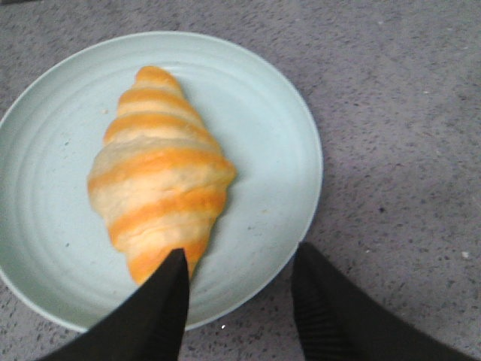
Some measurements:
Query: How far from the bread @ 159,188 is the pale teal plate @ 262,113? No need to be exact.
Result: 10 cm
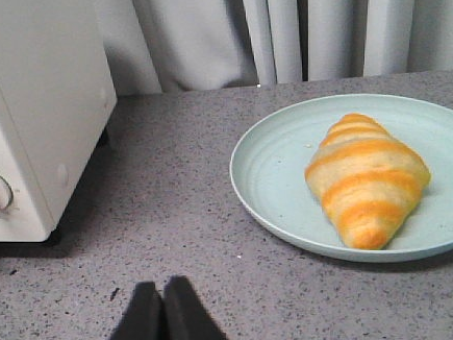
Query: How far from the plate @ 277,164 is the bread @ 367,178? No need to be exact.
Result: 11 cm
